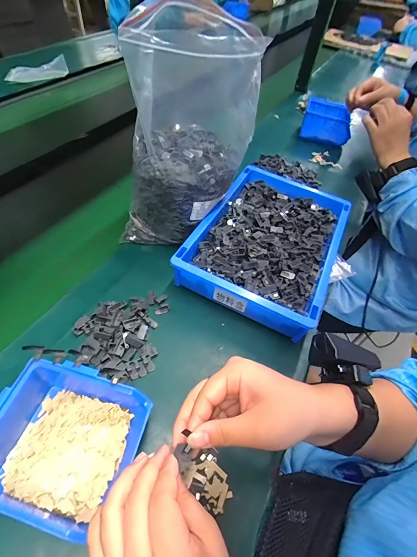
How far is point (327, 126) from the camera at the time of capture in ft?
2.71

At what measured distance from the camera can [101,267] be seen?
47.8 centimetres

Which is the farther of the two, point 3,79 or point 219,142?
point 3,79

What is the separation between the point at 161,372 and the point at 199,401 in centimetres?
15.0

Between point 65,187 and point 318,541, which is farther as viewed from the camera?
point 65,187

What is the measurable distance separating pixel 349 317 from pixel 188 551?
71.6cm

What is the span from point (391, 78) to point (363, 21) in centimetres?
55.4

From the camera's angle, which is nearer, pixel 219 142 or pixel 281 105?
pixel 219 142

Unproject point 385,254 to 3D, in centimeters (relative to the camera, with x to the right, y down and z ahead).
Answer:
(39.8, -5.3, 66.8)

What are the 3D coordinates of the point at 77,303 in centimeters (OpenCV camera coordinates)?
(-19.6, 3.8, 42.7)

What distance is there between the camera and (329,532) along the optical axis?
24.9cm

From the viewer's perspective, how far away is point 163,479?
0.20m

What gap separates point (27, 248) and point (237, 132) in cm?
39.7

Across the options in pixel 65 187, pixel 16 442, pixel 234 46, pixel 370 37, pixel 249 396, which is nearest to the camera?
pixel 249 396

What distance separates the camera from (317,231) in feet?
1.70

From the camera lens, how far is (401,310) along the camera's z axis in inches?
28.02

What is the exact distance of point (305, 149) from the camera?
0.83 meters

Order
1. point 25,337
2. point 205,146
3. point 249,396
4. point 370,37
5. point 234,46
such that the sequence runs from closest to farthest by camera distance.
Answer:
point 249,396
point 234,46
point 25,337
point 205,146
point 370,37

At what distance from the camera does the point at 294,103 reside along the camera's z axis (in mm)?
1038

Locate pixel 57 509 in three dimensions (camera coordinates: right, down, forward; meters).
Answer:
(-0.140, 0.214, 0.255)

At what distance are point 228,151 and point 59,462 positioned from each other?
47.7 cm

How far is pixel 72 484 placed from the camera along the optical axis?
10.56 inches

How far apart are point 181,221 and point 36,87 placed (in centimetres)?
90.4
